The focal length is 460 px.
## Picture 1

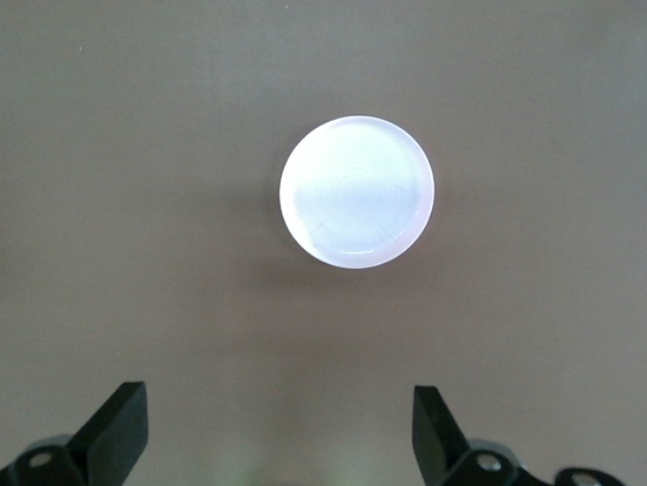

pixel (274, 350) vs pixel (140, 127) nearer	pixel (140, 127)
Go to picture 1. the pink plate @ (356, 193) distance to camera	557 mm
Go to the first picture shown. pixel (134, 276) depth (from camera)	582 mm
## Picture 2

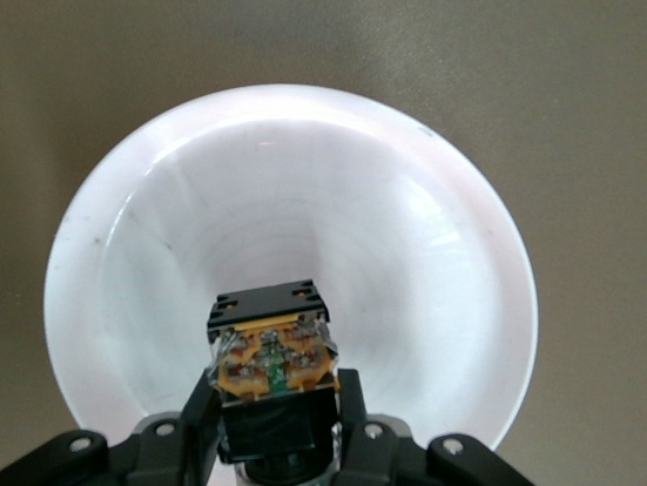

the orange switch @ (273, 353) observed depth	127 mm
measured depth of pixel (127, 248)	175 mm
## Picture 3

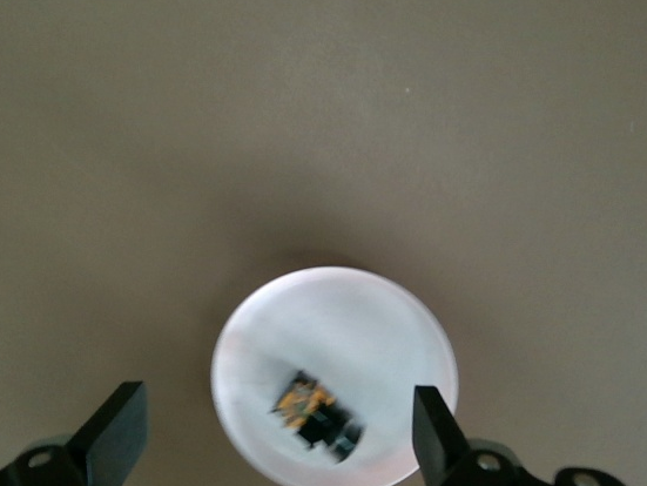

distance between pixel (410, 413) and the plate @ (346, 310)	97 mm
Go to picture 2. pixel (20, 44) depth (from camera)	163 mm
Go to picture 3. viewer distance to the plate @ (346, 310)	350 mm
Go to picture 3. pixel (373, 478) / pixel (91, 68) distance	390 mm
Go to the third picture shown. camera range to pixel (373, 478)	362 mm
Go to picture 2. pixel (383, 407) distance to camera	195 mm
